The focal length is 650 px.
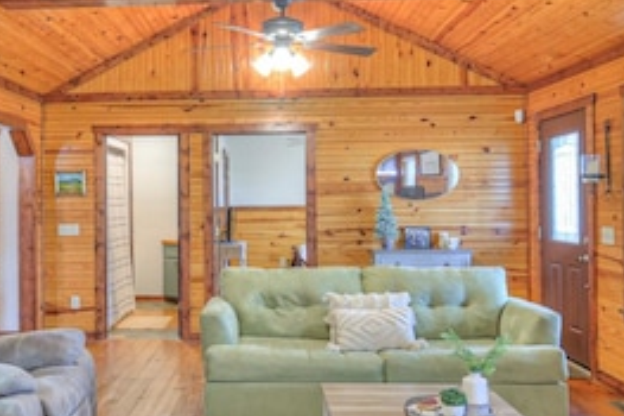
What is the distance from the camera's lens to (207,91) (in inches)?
259

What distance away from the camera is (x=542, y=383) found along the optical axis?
3981mm

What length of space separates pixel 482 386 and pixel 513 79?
4456mm

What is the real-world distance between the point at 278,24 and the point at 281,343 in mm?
2195

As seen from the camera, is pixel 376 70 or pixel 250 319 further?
pixel 376 70

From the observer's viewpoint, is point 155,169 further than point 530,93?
Yes

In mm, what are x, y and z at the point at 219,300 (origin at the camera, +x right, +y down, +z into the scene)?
(-659, 634, 4441)

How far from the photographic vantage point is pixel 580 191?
18.8 ft

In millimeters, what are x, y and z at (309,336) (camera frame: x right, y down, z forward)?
(-45, 883, 4553)

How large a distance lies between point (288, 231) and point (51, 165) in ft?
9.80

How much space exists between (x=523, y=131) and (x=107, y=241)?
14.3 feet

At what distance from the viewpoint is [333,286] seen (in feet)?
15.4

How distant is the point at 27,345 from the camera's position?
358 centimetres

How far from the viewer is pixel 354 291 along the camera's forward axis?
469 centimetres

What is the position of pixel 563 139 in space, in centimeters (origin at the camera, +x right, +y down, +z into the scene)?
(217, -61, 609)

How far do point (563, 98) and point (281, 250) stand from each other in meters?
3.59

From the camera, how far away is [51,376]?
3360mm

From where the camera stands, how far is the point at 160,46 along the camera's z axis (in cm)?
655

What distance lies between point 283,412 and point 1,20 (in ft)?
11.0

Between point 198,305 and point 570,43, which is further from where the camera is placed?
point 198,305

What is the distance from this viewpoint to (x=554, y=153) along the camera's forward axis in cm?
629

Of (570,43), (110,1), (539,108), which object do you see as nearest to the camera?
(110,1)

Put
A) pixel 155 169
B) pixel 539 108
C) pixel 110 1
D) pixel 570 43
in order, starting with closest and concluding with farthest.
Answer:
1. pixel 110 1
2. pixel 570 43
3. pixel 539 108
4. pixel 155 169
